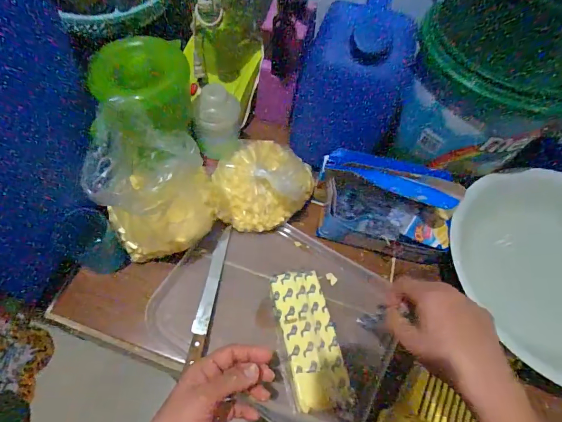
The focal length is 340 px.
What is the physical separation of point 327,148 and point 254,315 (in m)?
0.294

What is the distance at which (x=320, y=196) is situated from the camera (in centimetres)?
57.1

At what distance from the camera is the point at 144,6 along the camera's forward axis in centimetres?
50.5

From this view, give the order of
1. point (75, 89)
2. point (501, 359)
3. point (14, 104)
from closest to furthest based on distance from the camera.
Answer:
point (501, 359)
point (14, 104)
point (75, 89)

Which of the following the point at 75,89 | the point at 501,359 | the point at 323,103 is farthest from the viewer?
the point at 323,103

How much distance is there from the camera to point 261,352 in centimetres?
36.8

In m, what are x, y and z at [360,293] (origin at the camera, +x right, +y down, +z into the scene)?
(0.115, 0.121, 0.510)

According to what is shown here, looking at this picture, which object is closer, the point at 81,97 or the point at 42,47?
the point at 42,47

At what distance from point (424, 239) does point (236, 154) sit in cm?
30.0

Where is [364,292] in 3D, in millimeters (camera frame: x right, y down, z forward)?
(121, 119, 509)

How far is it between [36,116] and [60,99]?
0.041 meters

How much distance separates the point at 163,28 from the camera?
53.8cm

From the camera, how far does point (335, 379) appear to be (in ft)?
1.334

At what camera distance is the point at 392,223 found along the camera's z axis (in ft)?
1.637

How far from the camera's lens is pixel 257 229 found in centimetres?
52.6

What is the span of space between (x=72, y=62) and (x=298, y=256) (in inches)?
16.70

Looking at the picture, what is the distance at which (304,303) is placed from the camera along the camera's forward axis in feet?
1.499

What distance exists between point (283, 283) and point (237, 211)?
129 mm

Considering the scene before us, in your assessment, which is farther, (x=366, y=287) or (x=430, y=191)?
(x=366, y=287)

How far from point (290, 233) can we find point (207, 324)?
0.613ft

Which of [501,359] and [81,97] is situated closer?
[501,359]

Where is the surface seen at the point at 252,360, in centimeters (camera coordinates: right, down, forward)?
(-3.1, 15.9, 36.3)

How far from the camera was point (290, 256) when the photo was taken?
533 mm
